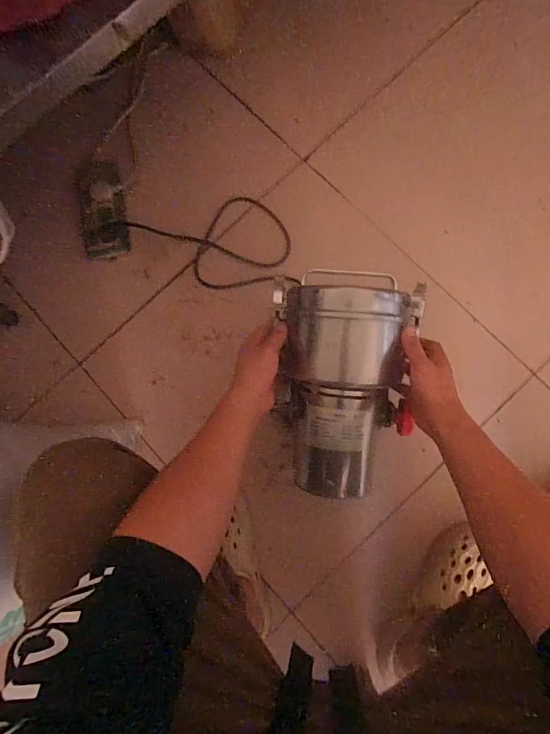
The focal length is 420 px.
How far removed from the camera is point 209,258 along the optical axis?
0.820 metres

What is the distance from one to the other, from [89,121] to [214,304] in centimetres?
41.8

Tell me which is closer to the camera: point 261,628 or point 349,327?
point 349,327

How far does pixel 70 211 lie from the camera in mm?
793

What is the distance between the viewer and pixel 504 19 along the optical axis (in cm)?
83.2

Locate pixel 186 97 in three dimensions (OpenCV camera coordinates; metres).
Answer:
(-0.180, -0.550, 0.859)

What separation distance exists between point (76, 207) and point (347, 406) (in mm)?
631

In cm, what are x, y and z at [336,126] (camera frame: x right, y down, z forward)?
(12.5, -48.8, 85.5)

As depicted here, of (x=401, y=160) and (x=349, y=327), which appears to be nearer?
(x=349, y=327)

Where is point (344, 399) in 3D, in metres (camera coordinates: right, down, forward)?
(0.096, 0.045, 0.582)

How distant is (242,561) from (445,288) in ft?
1.978

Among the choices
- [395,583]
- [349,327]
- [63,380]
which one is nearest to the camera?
[349,327]

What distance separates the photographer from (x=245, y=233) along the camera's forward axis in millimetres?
825

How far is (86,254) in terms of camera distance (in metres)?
0.822

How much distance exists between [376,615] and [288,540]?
0.190 meters

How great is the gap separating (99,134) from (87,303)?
13.03 inches

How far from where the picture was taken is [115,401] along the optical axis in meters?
0.793

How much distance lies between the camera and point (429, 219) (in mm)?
797

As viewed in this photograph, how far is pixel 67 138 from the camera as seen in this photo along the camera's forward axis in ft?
2.532

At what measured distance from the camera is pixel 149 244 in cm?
83.5

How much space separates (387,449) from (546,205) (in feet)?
1.806

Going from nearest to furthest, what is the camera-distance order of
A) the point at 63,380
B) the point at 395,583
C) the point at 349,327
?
1. the point at 349,327
2. the point at 395,583
3. the point at 63,380
